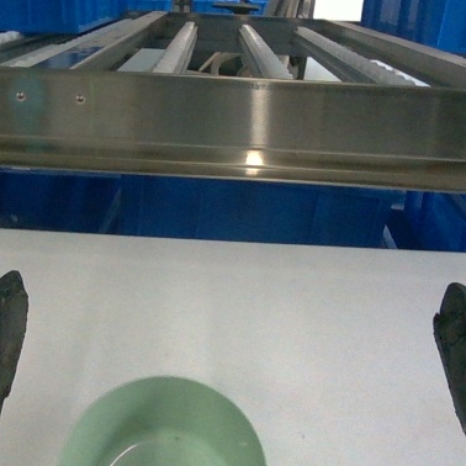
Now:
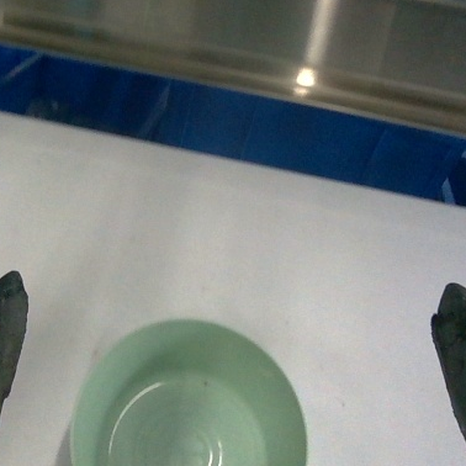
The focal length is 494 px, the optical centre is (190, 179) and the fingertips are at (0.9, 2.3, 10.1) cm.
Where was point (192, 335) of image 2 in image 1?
[158, 393]
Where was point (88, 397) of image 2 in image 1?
[67, 461]
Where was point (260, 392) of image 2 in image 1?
[226, 437]
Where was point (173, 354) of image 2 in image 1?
[143, 415]
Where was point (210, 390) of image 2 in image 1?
[182, 444]
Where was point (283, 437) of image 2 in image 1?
out of view
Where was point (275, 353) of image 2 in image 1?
[237, 401]
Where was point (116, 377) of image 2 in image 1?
[93, 443]
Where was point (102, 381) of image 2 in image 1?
[80, 446]
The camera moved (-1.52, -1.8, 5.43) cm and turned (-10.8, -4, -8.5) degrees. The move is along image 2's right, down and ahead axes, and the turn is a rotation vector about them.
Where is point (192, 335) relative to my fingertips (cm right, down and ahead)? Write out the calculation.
Match in image 1: (158, 393)
Lens distortion: small
Corrected for the turn = (158, 393) rotated by (10.8, 4, 8.5) degrees = (171, 285)
Shift in y = 285 - 335 = -50 px
Pixels from centre = 285 - 179 = 106 px
Depth = (focal length * move down - pixels from centre * move ahead) / shift = (494 * (-1.8) - 106 * 5.43) / (-50) = (-889.2 - 575.58) / (-50) = -1464.78 / (-50) = 29.3 cm
Right of the camera = (x - centre x) * depth / focal length = (192 - 190) * 29.3 / 494 = 0.1 cm
Down from the camera = (y - centre y) * depth / focal length = (335 - 179) * 29.3 / 494 = 9.3 cm
From the fingertips = (right, down, depth) - fingertips = (0.1, 9.3, 29.3) - (0.9, 2.3, 10.1) = (-0.8, 7.0, 19.2) cm
Would the fingertips close on that exact spot? no
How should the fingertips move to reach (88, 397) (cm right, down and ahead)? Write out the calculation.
Match in image 1: (67, 461)
Lens distortion: small
Corrected for the turn = (67, 461) rotated by (10.8, 4, 8.5) degrees = (81, 329)
Shift in y = 329 - 397 = -68 px
Pixels from centre = 329 - 179 = 150 px
Depth = (focal length * move down - pixels from centre * move ahead) / shift = (494 * (-1.8) - 150 * 5.43) / (-68) = (-889.2 - 814.5) / (-68) = -1703.7 / (-68) = 25.1 cm
Right of the camera = (x - centre x) * depth / focal length = (88 - 190) * 25.1 / 494 = -5.2 cm
Down from the camera = (y - centre y) * depth / focal length = (397 - 179) * 25.1 / 494 = 11.1 cm
From the fingertips = (right, down, depth) - fingertips = (-5.2, 11.1, 25.1) - (0.9, 2.3, 10.1) = (-6.1, 8.8, 15.0) cm
Would the fingertips close on that exact spot? no
